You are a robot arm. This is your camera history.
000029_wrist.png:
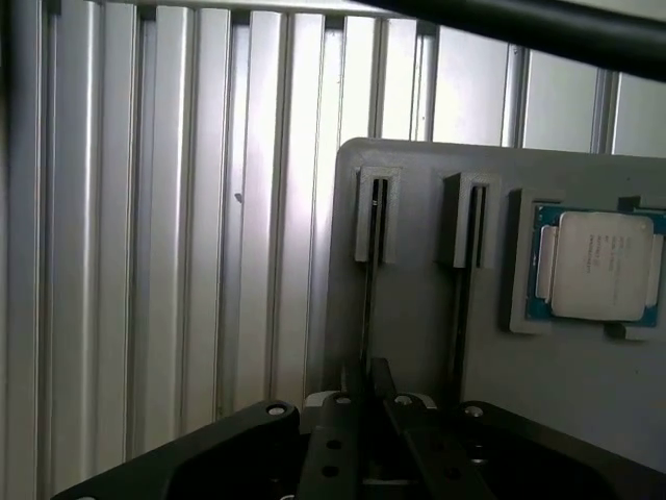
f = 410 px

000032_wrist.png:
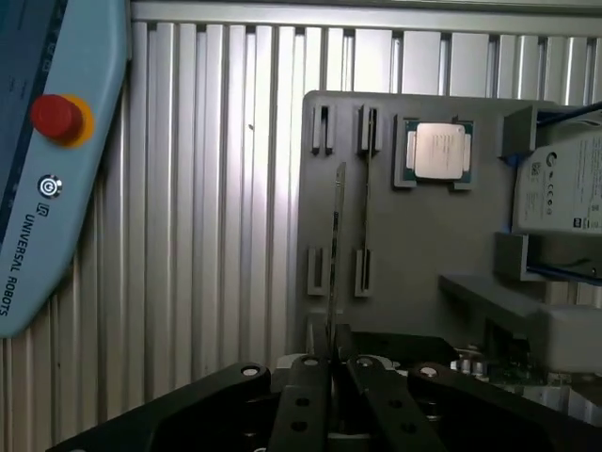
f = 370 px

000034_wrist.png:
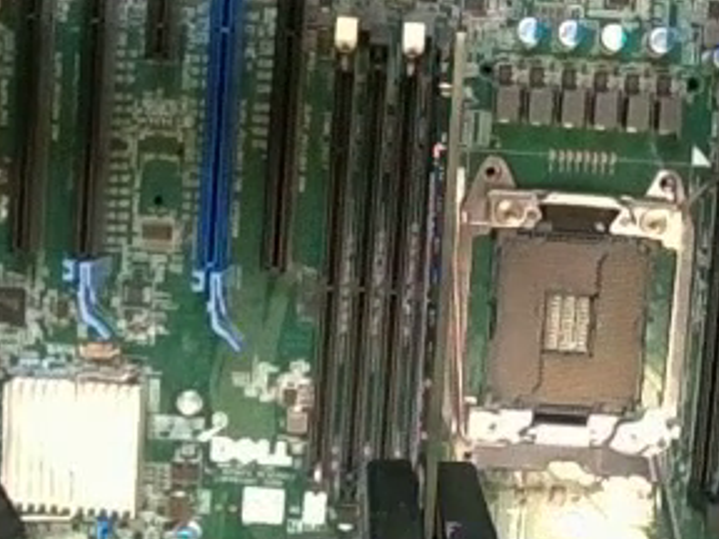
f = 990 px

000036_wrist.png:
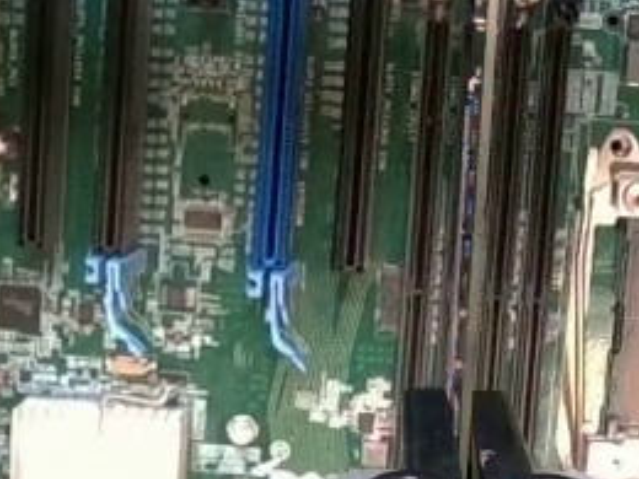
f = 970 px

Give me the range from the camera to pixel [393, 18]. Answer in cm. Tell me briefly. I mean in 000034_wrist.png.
About 31.1 centimetres from the camera.

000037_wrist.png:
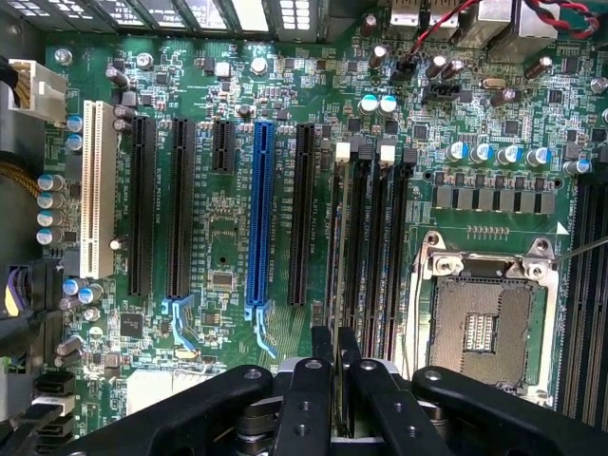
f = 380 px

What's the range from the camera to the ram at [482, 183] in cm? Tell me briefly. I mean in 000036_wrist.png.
Roughly 24.6 centimetres.

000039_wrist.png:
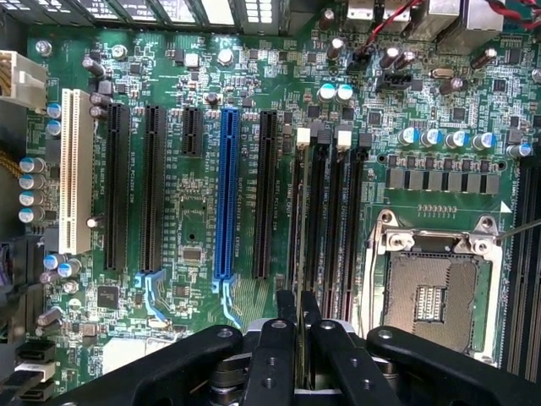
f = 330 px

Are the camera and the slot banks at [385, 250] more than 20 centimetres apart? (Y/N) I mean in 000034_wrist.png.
Y.

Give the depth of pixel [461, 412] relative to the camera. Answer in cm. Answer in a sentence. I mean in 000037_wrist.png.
I'd say 9.5 centimetres.

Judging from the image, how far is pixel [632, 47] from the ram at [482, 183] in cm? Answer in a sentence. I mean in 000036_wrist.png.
I'd say 5.1 centimetres.

